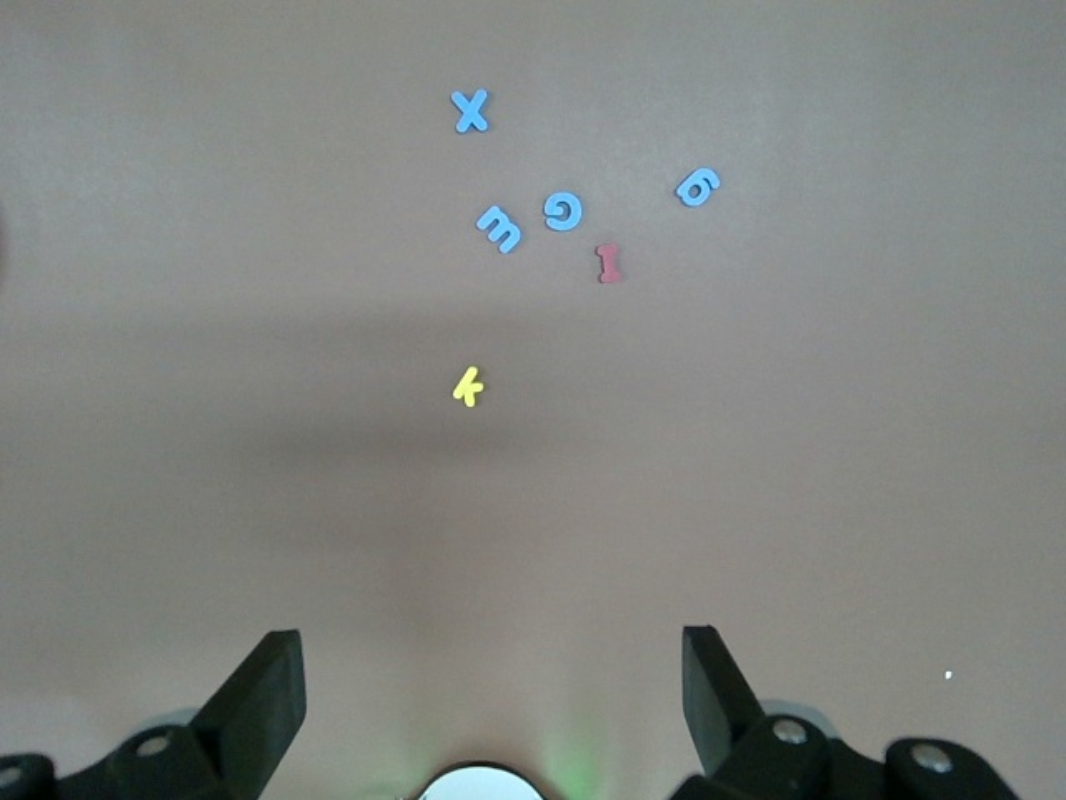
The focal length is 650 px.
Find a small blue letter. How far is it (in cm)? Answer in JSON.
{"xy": [705, 182], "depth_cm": 53.7}
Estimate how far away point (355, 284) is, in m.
0.569
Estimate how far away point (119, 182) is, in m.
0.556
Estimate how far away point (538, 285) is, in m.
0.565
